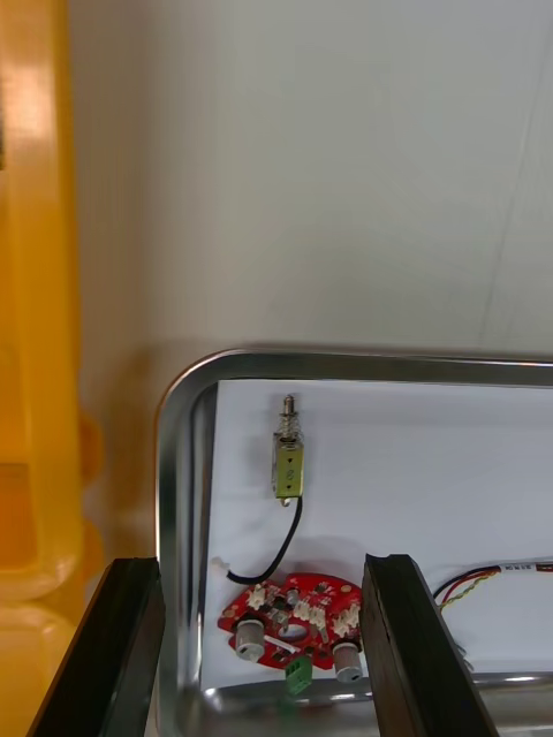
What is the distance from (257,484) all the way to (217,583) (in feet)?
0.224

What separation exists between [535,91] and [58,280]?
0.215 meters

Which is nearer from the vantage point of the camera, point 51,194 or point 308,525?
point 51,194

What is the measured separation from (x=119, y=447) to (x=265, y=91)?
17.7cm

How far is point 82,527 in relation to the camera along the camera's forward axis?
164 millimetres

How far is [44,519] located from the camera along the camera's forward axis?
0.161 metres

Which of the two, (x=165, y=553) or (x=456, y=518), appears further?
(x=456, y=518)

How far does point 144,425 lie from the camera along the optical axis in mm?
225

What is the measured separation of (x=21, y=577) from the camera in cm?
16.6

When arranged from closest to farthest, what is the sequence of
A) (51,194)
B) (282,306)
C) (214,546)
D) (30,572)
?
1. (51,194)
2. (30,572)
3. (282,306)
4. (214,546)

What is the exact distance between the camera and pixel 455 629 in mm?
294

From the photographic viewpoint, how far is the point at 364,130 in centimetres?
19.6

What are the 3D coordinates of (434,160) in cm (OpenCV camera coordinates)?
(7.7, -8.9, 20.3)

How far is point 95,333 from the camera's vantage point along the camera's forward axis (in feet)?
0.684

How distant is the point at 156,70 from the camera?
0.589 ft

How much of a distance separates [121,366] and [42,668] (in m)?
0.129

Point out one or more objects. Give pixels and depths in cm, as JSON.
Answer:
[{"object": "board", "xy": [293, 615], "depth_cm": 26.1}]

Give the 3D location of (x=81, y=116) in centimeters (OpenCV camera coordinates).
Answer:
(-7.4, -9.7, 18.1)
